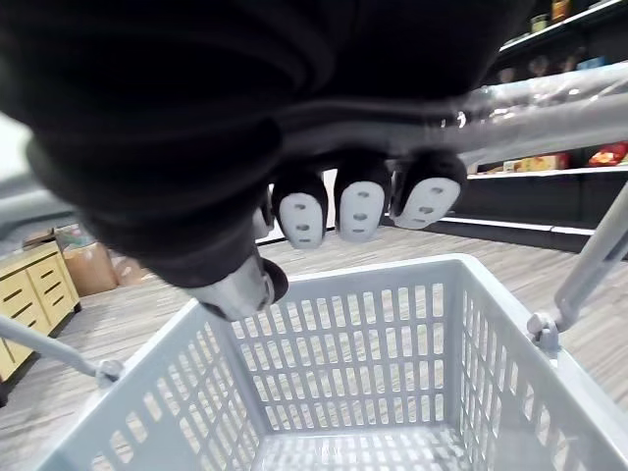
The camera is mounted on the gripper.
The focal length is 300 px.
Measure the spot at [348, 288] to the pale bar handle near [559, 104], straight line.
a. 106.5 cm
b. 49.3 cm
c. 22.8 cm
c.

How much distance separates the camera from the pale bar handle near [559, 104]?
a. 25.7 cm
b. 50.8 cm
c. 13.0 cm
d. 6.6 cm
d.

Say which is more distant from the camera: the spot at [443, 402] or the spot at [234, 189].
a. the spot at [443, 402]
b. the spot at [234, 189]
a.

Along the viewing direction, how far away is the spot at [348, 288]?
a. 28.1 cm
b. 14.6 cm
c. 54.2 cm
d. 7.6 cm
a.

